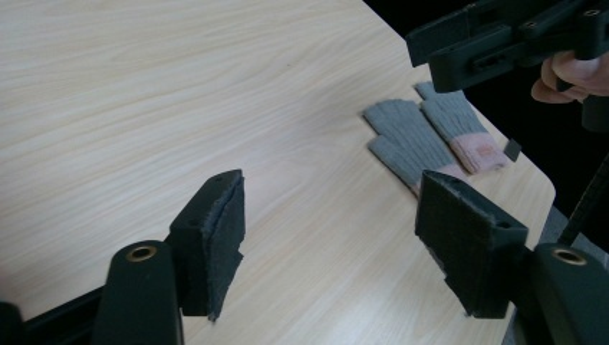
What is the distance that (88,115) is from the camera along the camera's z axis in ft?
0.80

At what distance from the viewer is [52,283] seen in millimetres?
182

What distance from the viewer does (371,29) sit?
0.48 m

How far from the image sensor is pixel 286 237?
0.25m

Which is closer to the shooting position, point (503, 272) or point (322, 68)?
point (503, 272)

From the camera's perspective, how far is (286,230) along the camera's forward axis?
25.7 centimetres

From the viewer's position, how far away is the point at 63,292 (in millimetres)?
182

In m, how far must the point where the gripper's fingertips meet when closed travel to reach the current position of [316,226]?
0.16

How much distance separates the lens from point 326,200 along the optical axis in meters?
0.29

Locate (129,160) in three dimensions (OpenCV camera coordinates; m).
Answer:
(-0.133, -0.009, 0.237)

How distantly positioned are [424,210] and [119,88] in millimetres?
271

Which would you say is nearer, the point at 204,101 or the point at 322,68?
the point at 204,101

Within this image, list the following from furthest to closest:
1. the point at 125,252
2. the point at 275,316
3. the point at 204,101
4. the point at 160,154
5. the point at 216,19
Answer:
the point at 216,19 → the point at 204,101 → the point at 160,154 → the point at 275,316 → the point at 125,252

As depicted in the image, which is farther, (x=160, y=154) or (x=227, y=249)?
(x=160, y=154)

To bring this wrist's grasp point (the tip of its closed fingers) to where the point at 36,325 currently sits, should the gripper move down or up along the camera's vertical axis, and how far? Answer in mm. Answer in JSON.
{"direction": "down", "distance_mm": 21}

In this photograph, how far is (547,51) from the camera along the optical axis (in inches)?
5.91

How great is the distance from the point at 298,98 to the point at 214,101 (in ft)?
0.30

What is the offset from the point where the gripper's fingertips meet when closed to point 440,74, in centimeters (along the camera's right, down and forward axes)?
(6.4, -6.0, 5.5)

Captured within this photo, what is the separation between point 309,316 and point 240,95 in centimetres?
21.3

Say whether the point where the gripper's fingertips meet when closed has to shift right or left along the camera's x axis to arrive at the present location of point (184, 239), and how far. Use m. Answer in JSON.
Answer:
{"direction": "left", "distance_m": 0.037}

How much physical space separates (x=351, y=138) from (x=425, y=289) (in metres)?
0.17

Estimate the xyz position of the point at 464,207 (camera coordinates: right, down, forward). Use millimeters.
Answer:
(40, 9, 77)

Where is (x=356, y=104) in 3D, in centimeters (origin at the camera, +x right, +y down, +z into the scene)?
(6.5, -8.1, 37.5)

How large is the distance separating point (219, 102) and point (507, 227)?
27.3 cm

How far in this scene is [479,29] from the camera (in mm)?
206

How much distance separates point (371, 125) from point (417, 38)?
6.30 inches

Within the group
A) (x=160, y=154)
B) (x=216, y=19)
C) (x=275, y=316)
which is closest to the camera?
(x=275, y=316)
